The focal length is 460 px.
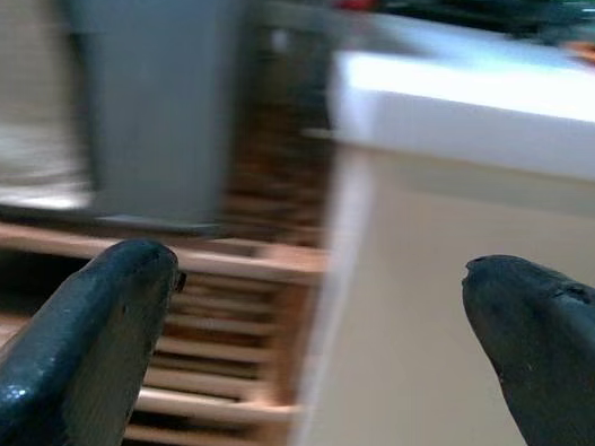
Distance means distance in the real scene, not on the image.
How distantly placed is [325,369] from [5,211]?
0.316m

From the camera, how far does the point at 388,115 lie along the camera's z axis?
285mm

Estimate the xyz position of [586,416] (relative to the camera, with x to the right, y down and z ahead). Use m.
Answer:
(0.042, 0.028, 0.068)

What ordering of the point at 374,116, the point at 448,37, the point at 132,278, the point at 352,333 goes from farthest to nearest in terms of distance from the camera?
the point at 448,37, the point at 352,333, the point at 374,116, the point at 132,278

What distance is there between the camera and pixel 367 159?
11.89 inches

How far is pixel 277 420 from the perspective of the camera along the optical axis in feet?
1.734

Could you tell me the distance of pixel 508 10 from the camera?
0.868m

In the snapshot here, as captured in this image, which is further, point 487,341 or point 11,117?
point 11,117

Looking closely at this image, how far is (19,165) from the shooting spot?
364 millimetres

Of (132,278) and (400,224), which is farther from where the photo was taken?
(400,224)

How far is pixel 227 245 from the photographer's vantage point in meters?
0.448

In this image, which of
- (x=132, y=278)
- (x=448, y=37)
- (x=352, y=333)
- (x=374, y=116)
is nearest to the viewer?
(x=132, y=278)

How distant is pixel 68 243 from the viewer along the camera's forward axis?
0.409 meters

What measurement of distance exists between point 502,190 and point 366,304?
13.6cm

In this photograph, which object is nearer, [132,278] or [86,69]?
[132,278]

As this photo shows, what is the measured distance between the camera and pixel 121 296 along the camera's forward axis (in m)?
0.073

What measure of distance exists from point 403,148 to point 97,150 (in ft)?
0.787

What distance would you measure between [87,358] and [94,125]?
1.090ft

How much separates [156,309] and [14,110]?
32.6 cm

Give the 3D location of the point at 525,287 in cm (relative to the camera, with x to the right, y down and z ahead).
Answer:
(4.0, 1.1, 8.1)

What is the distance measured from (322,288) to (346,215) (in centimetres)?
7.8

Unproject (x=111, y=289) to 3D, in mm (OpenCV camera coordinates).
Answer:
(-29, 11, 71)

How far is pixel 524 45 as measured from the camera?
2.658 ft
